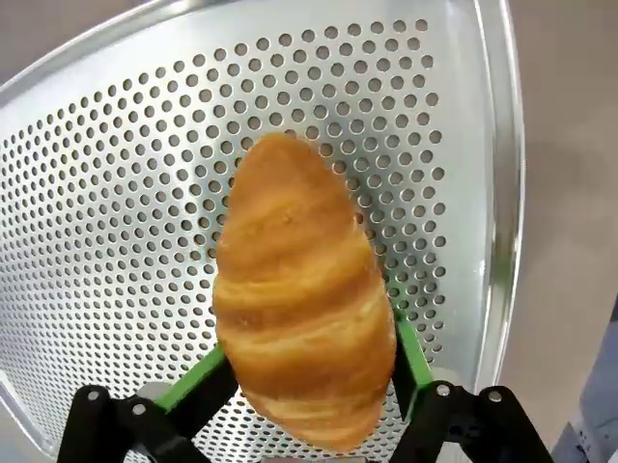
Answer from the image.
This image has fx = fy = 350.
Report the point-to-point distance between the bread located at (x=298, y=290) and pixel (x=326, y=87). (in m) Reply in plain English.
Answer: ~0.07 meters
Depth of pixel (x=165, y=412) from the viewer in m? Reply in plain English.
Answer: 0.09 meters.
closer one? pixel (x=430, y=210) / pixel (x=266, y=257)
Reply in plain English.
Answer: Pixel (x=266, y=257) is nearer.
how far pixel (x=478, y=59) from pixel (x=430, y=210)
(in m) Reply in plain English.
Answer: Approximately 0.06 meters.
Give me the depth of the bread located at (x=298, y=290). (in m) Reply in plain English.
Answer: I'd estimate 0.10 meters.
